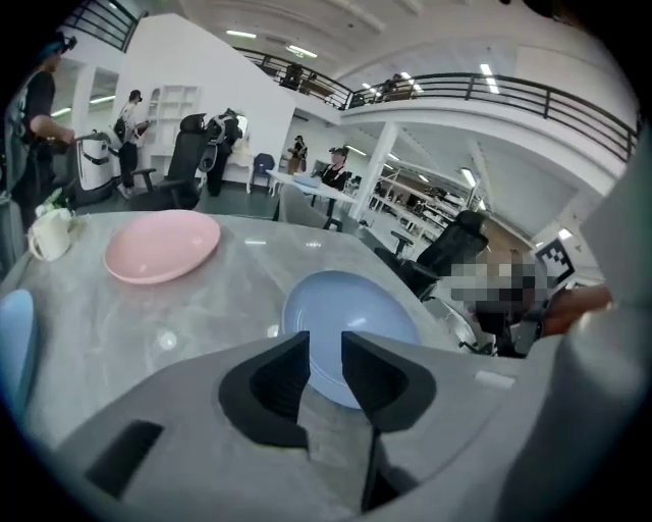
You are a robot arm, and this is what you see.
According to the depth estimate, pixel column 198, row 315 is 18 cm from the camera.
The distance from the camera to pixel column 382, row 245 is 301 cm.
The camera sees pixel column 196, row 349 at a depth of 14 cm.
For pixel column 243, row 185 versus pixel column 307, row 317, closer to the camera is pixel column 307, row 317.
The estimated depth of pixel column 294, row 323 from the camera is 22 cm.
